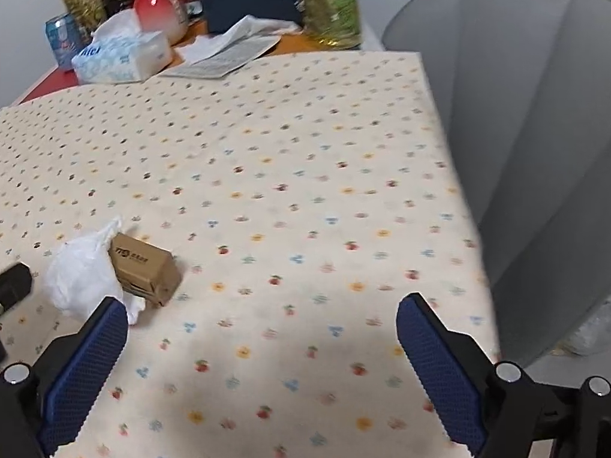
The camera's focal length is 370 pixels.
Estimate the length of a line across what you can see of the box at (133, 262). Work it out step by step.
True size ~ 5.3 cm
Opposite edges: (109, 246), (176, 290)
Size in the image = sqrt((176 - 109)**2 + (290 - 246)**2) = 80 px
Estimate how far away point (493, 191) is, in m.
0.47
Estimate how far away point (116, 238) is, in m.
0.23
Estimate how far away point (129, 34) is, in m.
0.49
